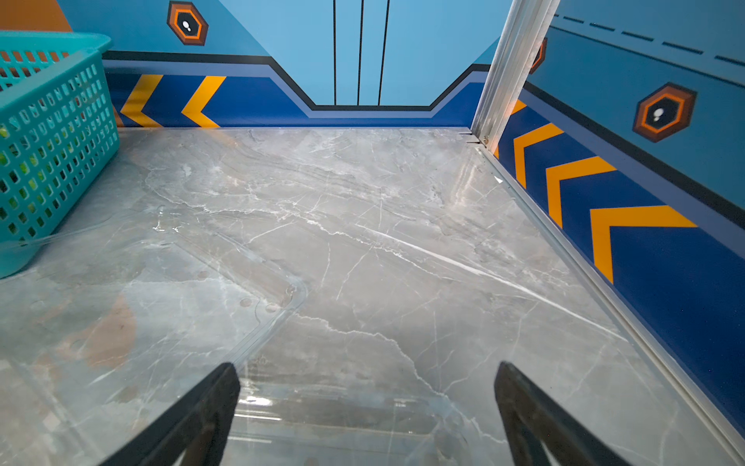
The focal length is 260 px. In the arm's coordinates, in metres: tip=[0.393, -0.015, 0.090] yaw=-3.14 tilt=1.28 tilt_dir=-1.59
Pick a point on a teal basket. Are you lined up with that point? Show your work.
Teal basket: at (58, 127)
Going straight down, the gripper lands at: (357, 431)
Gap right in the image: about -0.264 m
Gap up in the image: about 0.178 m
Image right, in the arm's axes = (cos(yaw), sin(yaw)) = (cos(-3.14), sin(-3.14)) = (-1.000, -0.002)
Image up, in the arm's axes = (-sin(yaw), cos(yaw)) = (0.002, -1.000)
Move = gap right * image right + gap up * image up = -0.264 * (-1.000, -0.002) + 0.178 * (0.002, -1.000) = (0.264, -0.177) m
New position = tip + move = (0.393, -0.015) + (0.264, -0.177) = (0.657, -0.192) m
Distance to move = sqrt(0.264^2 + (-0.177)^2) = 0.318 m
Lined up (within 0.02 m)? 0.318 >= 0.02, so no
